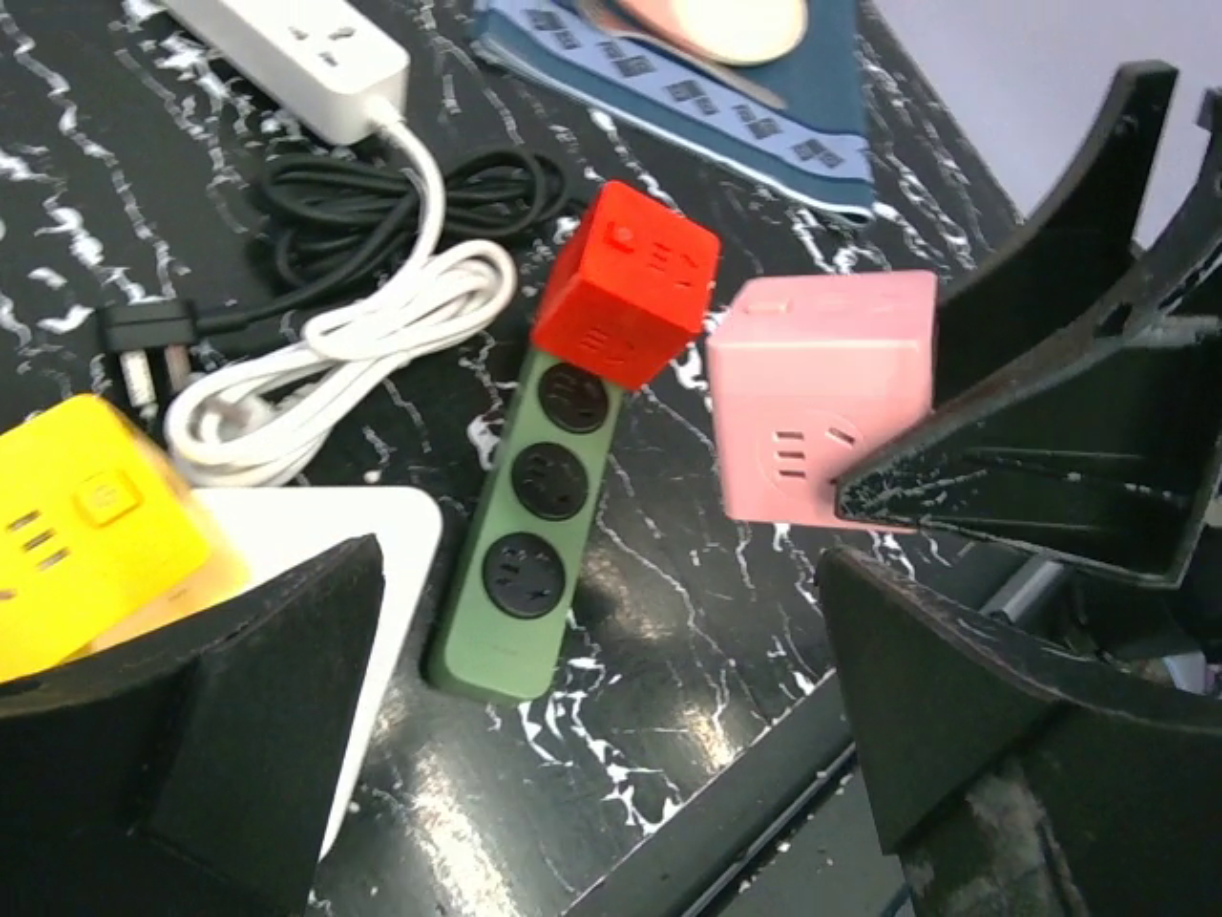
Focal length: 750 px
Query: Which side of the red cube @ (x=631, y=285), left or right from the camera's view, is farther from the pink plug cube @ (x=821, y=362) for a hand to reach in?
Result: Left.
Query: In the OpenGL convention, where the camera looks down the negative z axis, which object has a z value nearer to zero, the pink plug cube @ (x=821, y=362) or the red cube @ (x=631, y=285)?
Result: The pink plug cube.
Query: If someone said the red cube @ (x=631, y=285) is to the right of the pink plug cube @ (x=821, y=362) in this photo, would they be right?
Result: No.
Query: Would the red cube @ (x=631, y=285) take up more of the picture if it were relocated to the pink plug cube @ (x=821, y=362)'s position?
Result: Yes.
